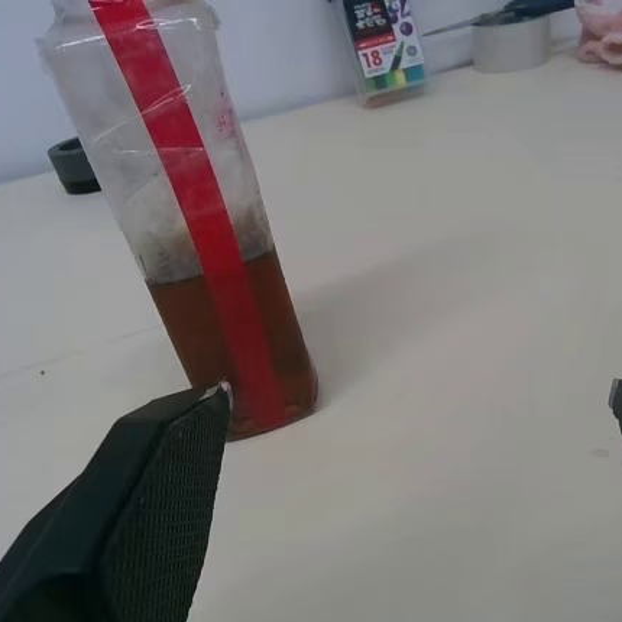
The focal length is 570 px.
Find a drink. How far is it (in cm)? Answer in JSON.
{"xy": [185, 304], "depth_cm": 17.6}
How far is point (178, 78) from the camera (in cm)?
14.8
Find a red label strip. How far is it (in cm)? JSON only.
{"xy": [125, 20], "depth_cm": 13.8}
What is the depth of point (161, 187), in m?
0.158
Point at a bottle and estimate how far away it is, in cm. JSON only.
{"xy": [135, 65], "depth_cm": 14.3}
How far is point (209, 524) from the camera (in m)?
0.089
